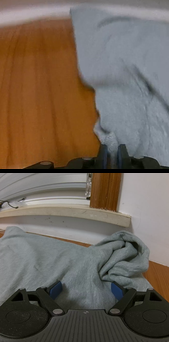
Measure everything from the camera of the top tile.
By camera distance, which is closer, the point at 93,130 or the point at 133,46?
the point at 93,130

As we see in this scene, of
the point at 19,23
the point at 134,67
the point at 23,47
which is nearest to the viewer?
the point at 134,67

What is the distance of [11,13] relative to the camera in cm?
45.2

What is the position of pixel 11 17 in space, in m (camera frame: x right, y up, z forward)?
(-0.198, 0.178, 0.459)

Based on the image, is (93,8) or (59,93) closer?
(59,93)

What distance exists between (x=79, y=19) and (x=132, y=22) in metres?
0.134

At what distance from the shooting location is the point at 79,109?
0.218 metres

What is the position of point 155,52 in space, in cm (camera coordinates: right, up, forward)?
(13.2, 6.4, 34.2)

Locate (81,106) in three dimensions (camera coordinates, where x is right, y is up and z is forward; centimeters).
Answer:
(-0.4, -2.6, 22.3)

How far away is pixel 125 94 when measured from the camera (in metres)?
0.234

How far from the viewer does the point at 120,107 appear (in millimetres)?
212

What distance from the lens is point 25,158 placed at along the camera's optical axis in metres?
0.163

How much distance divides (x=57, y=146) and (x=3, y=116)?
7.8cm

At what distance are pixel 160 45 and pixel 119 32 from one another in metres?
0.091

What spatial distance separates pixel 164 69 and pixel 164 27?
0.222 m

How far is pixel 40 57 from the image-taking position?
31.2 cm

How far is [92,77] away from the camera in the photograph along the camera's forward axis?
262mm

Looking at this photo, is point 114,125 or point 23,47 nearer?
point 114,125

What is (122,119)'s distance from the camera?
0.196 m

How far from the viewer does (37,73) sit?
27.4cm

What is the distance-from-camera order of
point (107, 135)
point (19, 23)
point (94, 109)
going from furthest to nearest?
point (19, 23)
point (94, 109)
point (107, 135)

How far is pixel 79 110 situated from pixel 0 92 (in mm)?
112
